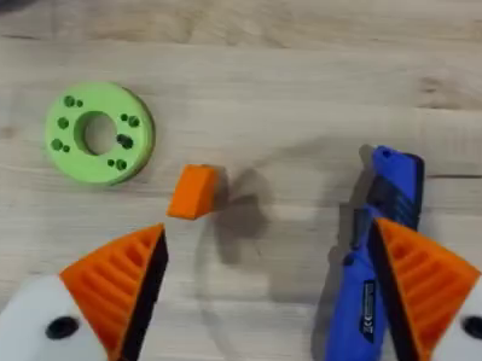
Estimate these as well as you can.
How broad is the round green disc at (98, 98)?
1: 0.036 m
2: 0.142 m
3: 0.057 m
4: 0.090 m
=> 4
I'd like the distance from the camera to the blue screwdriver at (393, 201).
1: 0.516 m
2: 0.357 m
=> 2
Tell me the distance between the camera and the round green disc at (98, 98).
1: 0.750 m
2: 1.504 m
3: 0.374 m
=> 3
